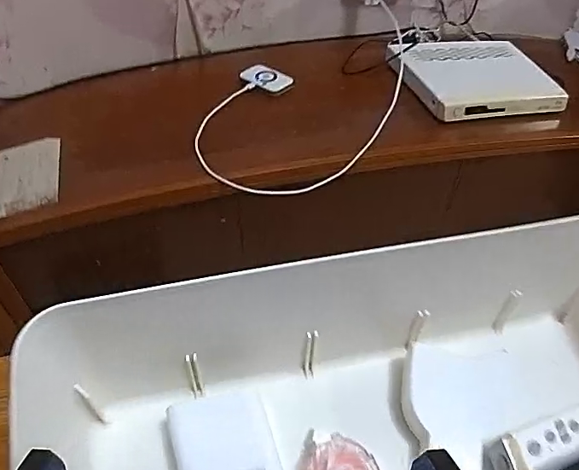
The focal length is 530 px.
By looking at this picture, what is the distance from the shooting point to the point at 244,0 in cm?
98.0

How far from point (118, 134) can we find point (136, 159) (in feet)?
0.282

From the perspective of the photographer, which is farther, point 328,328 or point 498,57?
point 498,57

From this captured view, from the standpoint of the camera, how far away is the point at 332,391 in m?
0.260

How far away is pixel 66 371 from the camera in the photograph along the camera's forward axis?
0.676 feet

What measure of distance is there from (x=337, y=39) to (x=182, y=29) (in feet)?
1.097

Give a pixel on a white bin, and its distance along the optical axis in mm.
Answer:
[62, 362], 202 mm

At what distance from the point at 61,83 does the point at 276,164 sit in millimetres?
522

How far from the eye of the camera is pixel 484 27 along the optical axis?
3.817 ft

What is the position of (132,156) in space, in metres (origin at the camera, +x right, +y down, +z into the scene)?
(-0.253, -0.134, 0.827)

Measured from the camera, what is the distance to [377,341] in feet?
0.864

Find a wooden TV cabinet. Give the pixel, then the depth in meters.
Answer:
[317, 140], 0.855 meters

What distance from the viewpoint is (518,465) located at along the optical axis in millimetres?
212

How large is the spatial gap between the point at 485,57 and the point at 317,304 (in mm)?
961

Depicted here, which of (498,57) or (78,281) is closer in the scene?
(78,281)

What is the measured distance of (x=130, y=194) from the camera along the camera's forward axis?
0.769 meters

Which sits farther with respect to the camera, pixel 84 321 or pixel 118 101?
pixel 118 101

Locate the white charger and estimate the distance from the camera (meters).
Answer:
(228,467), 0.206 meters

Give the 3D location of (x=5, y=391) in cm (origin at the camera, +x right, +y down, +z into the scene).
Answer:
(-15.8, 8.4, 25.2)

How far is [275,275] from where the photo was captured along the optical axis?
0.679ft
